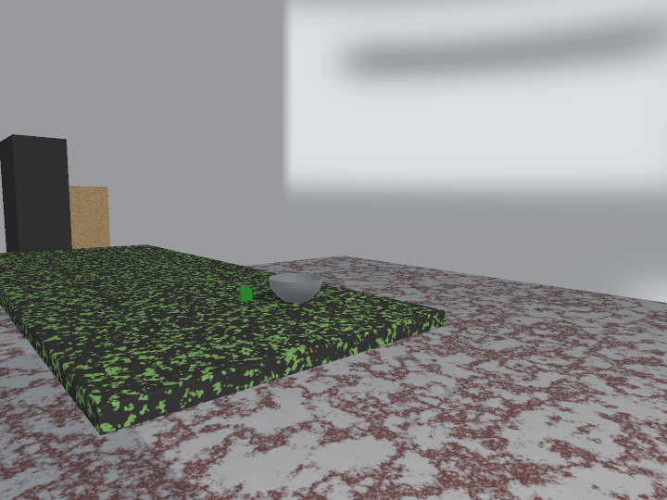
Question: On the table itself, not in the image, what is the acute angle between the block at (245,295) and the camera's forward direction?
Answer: about 16 deg

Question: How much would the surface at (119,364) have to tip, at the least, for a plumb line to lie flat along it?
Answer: about 90 deg

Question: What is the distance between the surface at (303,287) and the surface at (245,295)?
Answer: about 0.121 m

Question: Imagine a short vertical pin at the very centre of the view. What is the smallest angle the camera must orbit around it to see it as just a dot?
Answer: about 84 deg

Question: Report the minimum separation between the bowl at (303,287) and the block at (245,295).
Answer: about 0.037 m

